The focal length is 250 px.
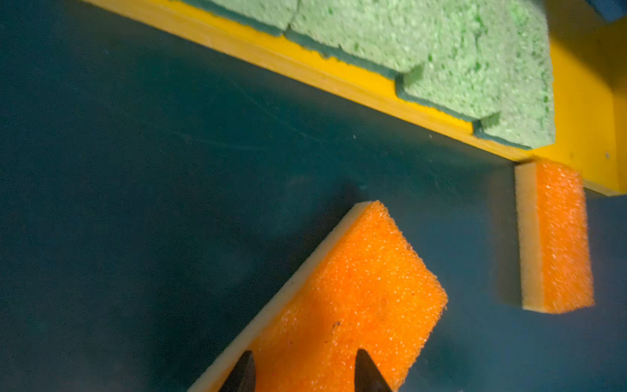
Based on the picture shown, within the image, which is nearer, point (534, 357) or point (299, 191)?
point (299, 191)

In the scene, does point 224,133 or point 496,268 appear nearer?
point 224,133

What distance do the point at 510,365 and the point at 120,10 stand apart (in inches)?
12.46

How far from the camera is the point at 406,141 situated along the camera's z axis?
0.168 meters

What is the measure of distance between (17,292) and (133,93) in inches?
3.06

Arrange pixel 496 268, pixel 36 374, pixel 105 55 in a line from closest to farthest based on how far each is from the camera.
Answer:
pixel 36 374
pixel 105 55
pixel 496 268

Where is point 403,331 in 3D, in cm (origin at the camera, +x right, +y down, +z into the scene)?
(4.4, 6.2, 11.7)

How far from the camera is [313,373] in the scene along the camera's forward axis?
95 mm

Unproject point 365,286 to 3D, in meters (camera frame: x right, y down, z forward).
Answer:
(0.024, 0.039, 0.111)

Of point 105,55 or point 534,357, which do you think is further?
point 534,357

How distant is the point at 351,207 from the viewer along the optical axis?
0.130 m

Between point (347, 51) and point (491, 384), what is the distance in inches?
9.17

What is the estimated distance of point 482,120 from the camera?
0.573ft

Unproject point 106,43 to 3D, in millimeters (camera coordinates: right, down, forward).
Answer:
(-82, -56, 101)

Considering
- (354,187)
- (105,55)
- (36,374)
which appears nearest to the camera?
(36,374)

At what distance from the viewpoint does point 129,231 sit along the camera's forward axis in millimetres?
94

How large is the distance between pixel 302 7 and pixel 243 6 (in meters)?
0.024

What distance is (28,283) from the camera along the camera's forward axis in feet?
0.261

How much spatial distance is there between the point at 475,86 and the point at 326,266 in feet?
0.434

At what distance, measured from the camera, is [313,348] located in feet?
0.317

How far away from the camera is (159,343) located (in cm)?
9.2

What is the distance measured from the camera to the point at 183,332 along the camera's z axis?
9.6 cm

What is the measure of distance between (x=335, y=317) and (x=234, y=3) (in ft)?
0.408
